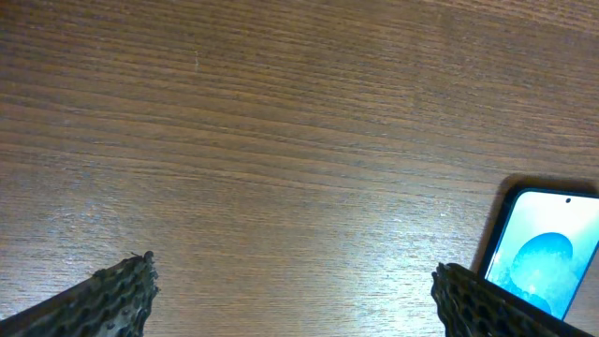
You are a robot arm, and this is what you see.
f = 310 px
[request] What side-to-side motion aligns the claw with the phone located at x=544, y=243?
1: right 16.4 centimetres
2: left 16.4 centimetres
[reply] 1: right 16.4 centimetres
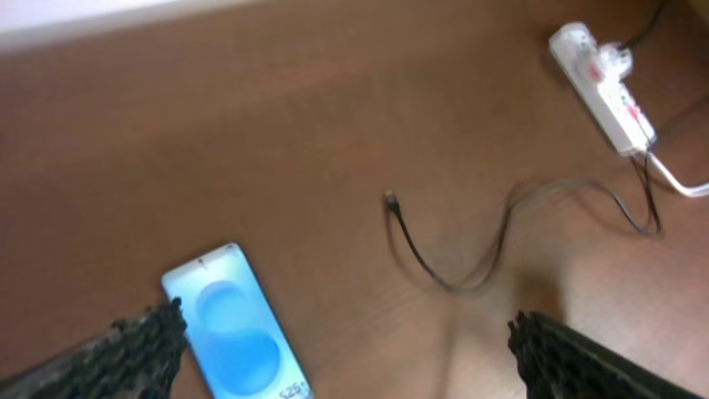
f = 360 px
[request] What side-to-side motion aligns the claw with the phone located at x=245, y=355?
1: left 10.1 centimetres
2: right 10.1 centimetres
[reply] 1: left 10.1 centimetres
